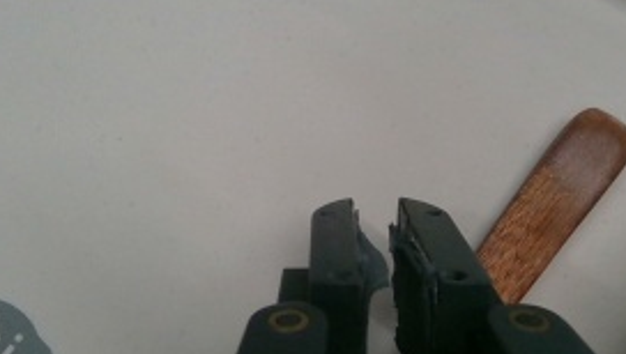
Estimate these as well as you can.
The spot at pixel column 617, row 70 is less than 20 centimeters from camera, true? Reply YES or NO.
YES

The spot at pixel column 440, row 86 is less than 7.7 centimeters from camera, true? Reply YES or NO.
NO

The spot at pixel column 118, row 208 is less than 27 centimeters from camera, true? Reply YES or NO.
YES

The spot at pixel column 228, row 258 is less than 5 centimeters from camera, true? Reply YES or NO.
NO

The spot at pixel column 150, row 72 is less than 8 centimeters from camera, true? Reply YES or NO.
NO

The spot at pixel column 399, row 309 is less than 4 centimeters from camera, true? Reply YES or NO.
NO

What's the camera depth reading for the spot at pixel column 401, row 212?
9.6 centimeters

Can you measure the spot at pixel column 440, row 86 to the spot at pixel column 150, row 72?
8.2 centimeters

